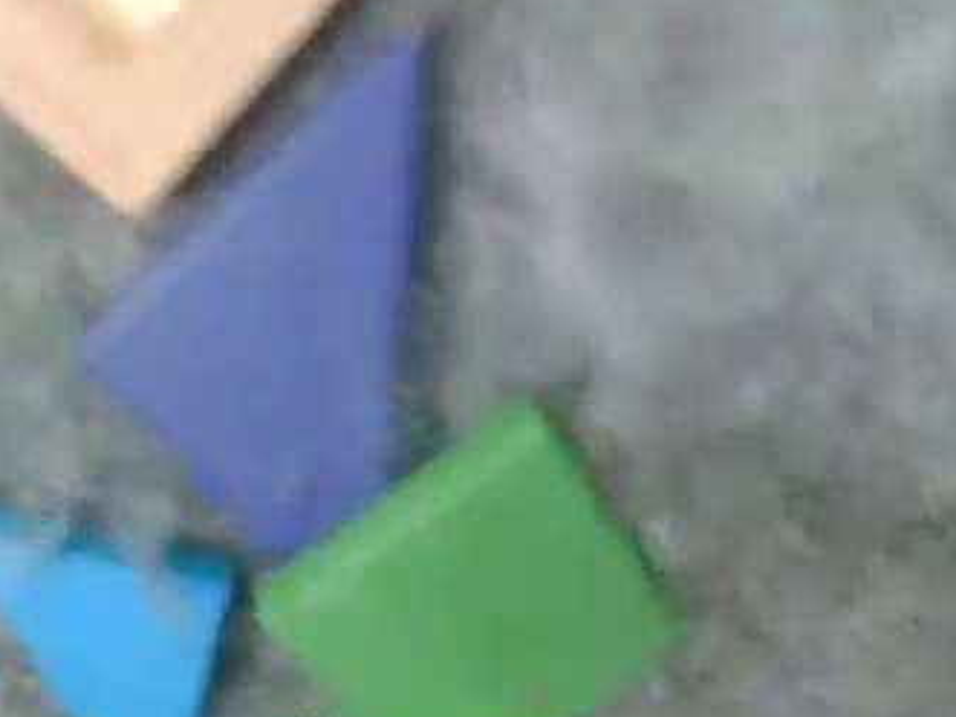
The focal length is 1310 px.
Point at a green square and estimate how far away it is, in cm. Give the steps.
Location: (469, 599)
Opposite edges: (333, 707), (611, 515)
Apparent span = sqrt((611 - 333)^2 + (707 - 515)^2) = 338 px
Real span ≈ 3.7 cm
Depth = focal length * real span / apparent span = 1310 * 3.7 / 338 = 14.3 cm
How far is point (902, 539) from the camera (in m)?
0.145
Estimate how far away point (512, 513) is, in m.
0.134
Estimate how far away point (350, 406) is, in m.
0.132
